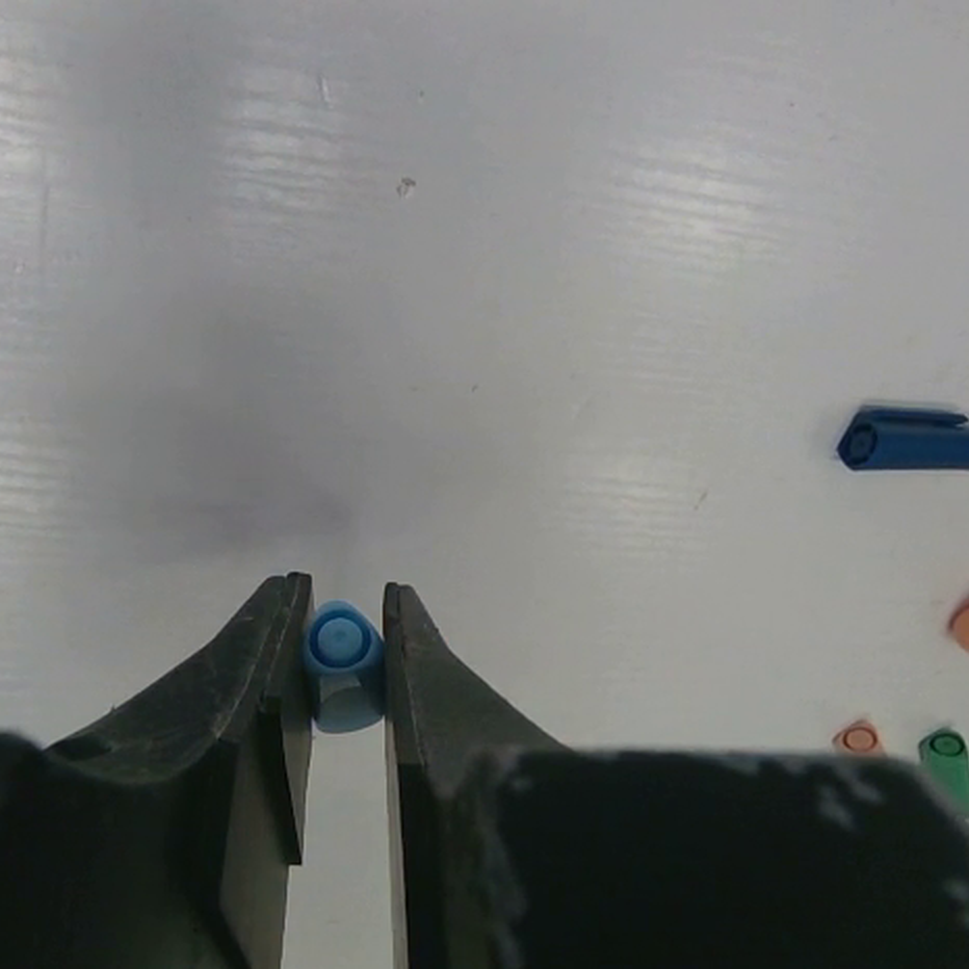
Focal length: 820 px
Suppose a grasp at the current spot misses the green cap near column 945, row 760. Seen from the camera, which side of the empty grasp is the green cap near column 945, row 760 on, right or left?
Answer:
Right.
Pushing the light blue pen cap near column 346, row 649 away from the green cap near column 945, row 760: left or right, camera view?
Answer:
Left.
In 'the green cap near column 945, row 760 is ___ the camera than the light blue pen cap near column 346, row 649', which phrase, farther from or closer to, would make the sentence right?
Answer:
Farther from.
